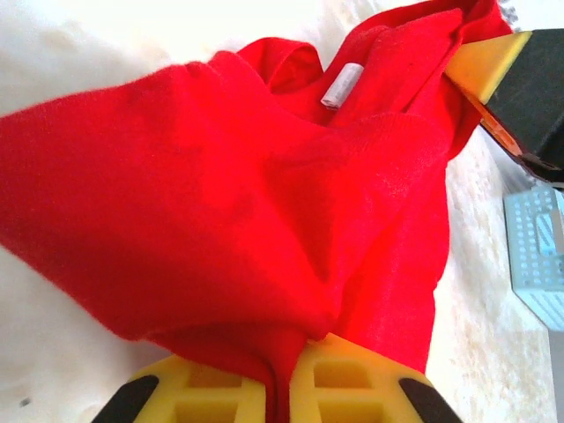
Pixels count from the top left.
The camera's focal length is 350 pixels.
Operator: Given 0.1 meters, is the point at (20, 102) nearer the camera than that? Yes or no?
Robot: no
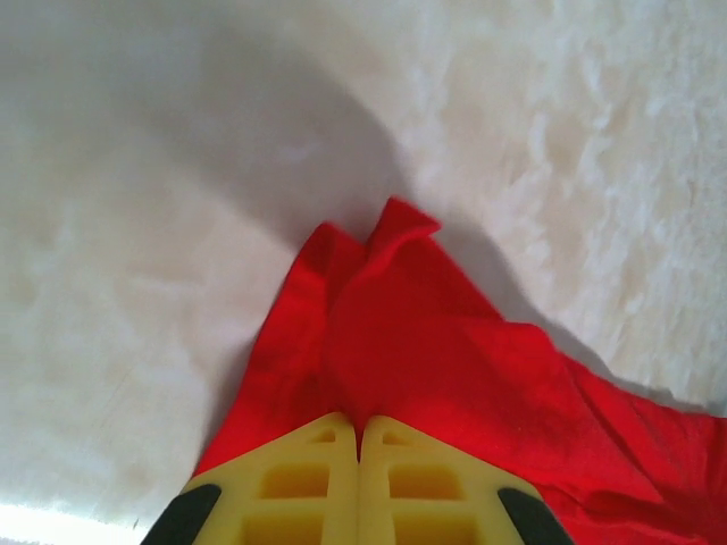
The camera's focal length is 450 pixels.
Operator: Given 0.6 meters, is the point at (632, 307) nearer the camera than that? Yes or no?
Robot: yes
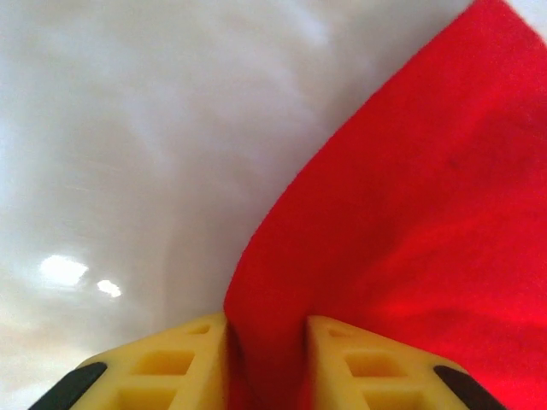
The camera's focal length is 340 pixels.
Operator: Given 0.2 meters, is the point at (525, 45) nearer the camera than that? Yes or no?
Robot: yes
